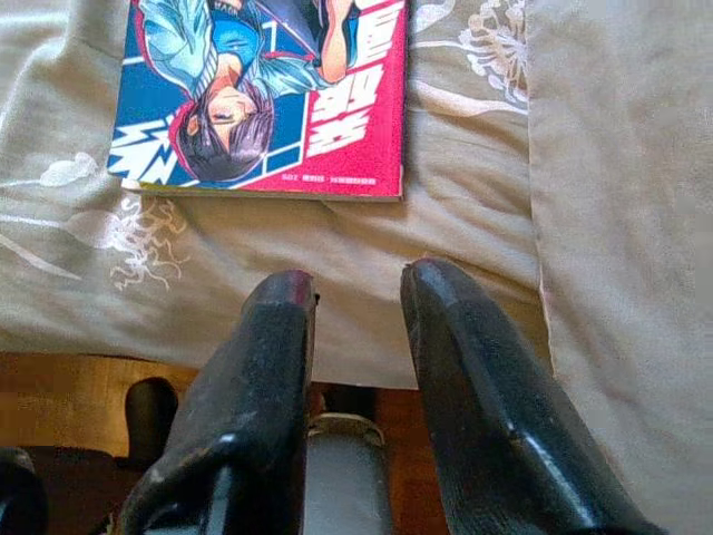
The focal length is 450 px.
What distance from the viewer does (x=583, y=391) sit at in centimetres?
17.5

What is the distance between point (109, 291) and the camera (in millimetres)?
259

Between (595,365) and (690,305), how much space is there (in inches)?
1.55

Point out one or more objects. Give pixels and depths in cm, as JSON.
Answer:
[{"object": "comic book", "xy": [269, 94], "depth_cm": 23.4}]

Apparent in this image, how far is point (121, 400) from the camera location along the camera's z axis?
73.2cm

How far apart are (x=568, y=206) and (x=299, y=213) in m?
0.129

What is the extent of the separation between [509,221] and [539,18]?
97 mm

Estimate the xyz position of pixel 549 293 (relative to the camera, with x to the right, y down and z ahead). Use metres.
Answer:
(0.086, 0.012, 0.190)

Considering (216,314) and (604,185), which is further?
(216,314)

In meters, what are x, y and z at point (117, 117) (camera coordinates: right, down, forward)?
(-0.126, -0.080, 0.242)

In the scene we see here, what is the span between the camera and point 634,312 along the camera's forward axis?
0.523 ft

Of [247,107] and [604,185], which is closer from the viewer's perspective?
[604,185]

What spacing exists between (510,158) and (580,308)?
84 millimetres

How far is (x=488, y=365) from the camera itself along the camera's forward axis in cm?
6.3

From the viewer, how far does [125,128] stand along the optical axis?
0.241 metres

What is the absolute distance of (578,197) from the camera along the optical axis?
0.182m

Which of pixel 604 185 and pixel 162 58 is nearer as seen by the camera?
pixel 604 185

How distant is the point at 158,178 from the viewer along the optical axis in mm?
236
